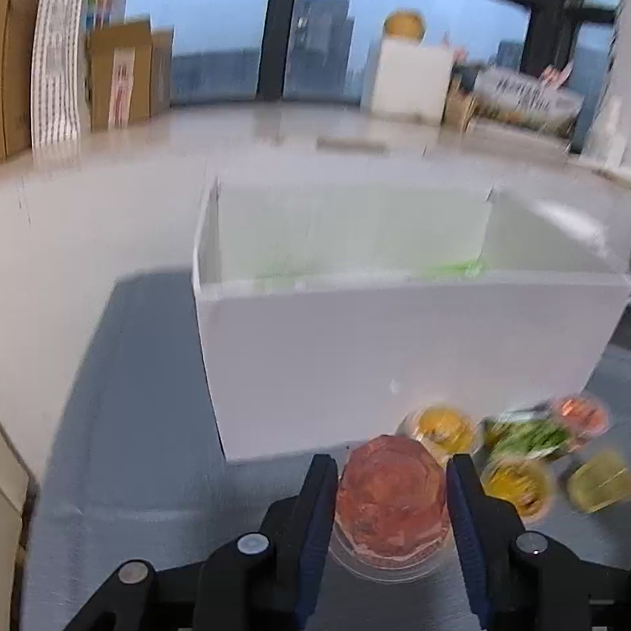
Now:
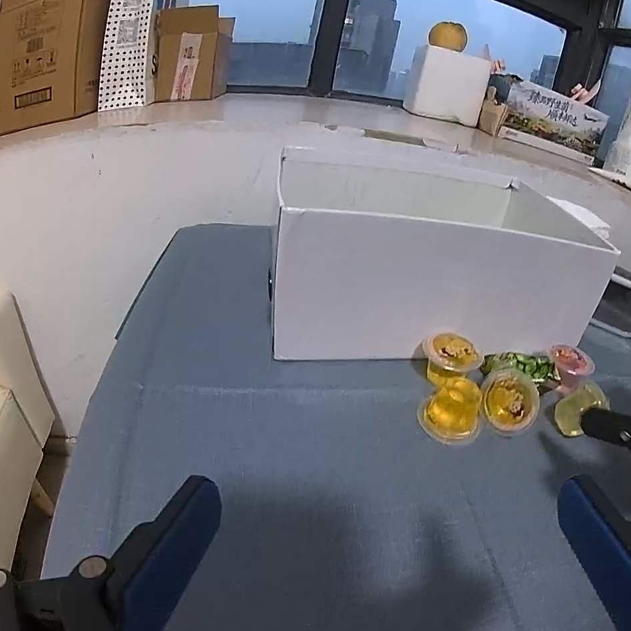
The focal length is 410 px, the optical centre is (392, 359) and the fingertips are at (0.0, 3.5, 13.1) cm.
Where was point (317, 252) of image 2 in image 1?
[253, 341]
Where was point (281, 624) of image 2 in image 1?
out of view
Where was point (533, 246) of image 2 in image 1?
[527, 292]
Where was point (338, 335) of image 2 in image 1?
[298, 428]
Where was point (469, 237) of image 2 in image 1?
[439, 294]
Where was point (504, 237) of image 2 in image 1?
[488, 288]
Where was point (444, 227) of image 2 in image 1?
[404, 289]
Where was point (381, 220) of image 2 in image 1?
[320, 295]
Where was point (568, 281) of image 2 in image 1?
[575, 323]
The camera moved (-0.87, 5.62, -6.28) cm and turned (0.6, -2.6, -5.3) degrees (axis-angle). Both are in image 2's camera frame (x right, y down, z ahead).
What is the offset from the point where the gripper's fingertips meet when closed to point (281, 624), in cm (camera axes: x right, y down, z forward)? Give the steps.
Same point in image 1: out of view, so can't triangulate
Depth by eye ≈ 15.8 cm
Right of the camera ≈ -5.2 cm
Down from the camera ≈ 12.4 cm
From the fingertips = (right, down, depth) - fingertips = (-5.2, 12.4, 15.8) - (0.0, 3.5, 13.1) = (-5.2, 8.9, 2.7) cm
Between the fingers? no
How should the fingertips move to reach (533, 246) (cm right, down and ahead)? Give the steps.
Same point in image 1: (527, 292)
Lens distortion: too large to triangulate
Depth by eye ≈ 28.3 cm
Right of the camera ≈ 10.4 cm
Down from the camera ≈ -8.4 cm
From the fingertips = (right, down, depth) - fingertips = (10.4, -8.4, 28.3) - (0.0, 3.5, 13.1) = (10.4, -11.9, 15.2) cm
Between the fingers? no
